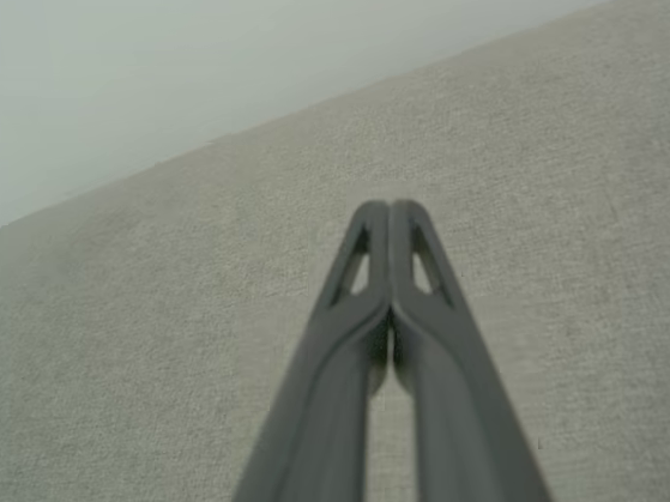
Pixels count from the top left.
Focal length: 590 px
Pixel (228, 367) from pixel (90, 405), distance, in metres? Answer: Best guess: 0.09 m.
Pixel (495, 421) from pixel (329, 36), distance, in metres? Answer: Best guess: 0.62 m.
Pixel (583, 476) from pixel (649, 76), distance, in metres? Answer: Best guess: 0.23 m.
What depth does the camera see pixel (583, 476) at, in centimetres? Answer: Somewhere near 20 cm.
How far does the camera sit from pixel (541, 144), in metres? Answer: I'd say 0.32 m.
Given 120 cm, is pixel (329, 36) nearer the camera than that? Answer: yes
